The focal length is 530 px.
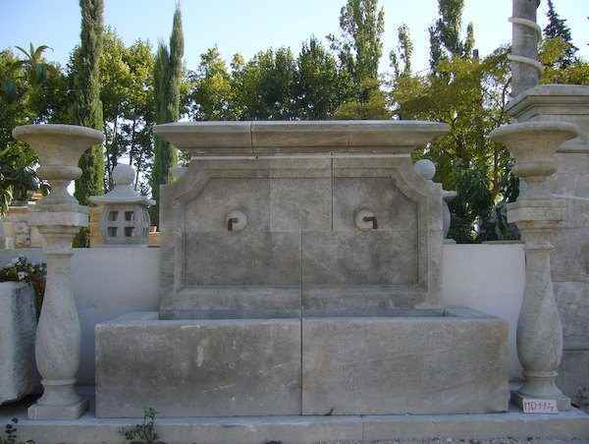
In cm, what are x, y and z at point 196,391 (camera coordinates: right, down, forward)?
(-63, 110, 341)

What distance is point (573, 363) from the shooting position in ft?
14.8

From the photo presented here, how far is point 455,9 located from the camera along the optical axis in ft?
74.8

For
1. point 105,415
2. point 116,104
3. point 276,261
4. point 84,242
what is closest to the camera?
point 105,415

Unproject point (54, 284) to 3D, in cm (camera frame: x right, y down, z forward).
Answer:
(-161, 42, 352)

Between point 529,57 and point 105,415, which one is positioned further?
point 529,57

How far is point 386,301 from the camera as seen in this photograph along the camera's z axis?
398 centimetres

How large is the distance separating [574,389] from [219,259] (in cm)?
320

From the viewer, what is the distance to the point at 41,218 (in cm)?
347

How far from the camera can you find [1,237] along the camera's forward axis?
720 cm

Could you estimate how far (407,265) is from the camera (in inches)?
159

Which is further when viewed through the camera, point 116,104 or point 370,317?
point 116,104

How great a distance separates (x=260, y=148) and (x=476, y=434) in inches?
97.7

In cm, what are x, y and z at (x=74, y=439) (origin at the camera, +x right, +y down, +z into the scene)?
(-140, 138, 333)

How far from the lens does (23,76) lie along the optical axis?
21344 mm

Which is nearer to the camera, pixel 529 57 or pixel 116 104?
pixel 529 57

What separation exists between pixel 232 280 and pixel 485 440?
207 cm

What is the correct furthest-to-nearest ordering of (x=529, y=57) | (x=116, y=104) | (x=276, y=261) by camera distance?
(x=116, y=104) > (x=529, y=57) > (x=276, y=261)

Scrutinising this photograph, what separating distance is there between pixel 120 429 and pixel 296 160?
2.22m

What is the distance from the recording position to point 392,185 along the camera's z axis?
13.3 feet

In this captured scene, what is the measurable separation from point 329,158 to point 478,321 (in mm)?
1587

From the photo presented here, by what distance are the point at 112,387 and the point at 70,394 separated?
37 cm

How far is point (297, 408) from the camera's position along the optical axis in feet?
11.3
